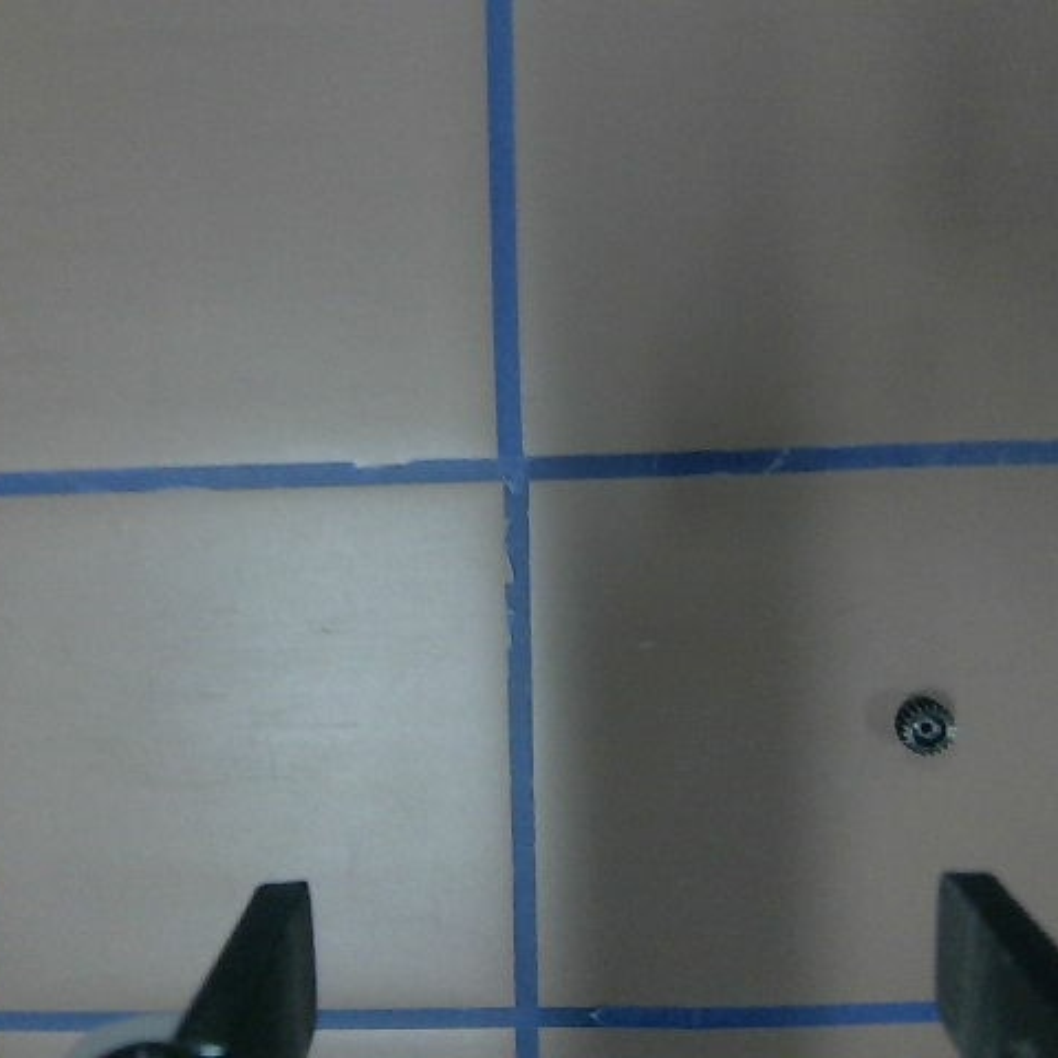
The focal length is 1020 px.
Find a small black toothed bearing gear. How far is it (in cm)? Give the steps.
Location: (922, 717)
Edge pixels: (895, 725), (955, 725)
Size in pixels = 955 − 895 = 60 px
True size ≈ 2.4 cm
Distance = focal length × true size ÷ size in pixels = 1020 × 2.4 ÷ 60 = 40.8 cm
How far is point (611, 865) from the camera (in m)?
0.430
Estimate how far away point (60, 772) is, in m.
0.431
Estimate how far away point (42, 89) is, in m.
0.390
